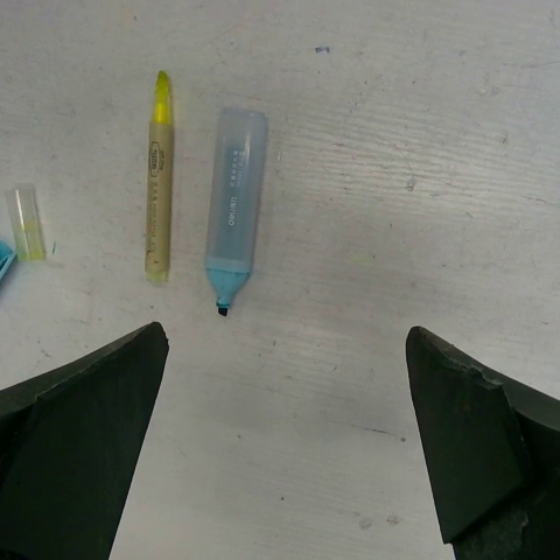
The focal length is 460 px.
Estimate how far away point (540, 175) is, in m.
0.213
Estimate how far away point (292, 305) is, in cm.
24.0
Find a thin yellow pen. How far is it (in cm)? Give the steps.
Location: (161, 125)
Endpoints: (156, 283), (163, 73)
Size in pixels = sqrt((163 - 156)^2 + (283 - 73)^2) = 210 px
Real size: about 10.6 cm
Depth = focal length * real size / size in pixels = 460 * 10.6 / 210 = 23.2 cm
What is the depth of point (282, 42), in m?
0.220
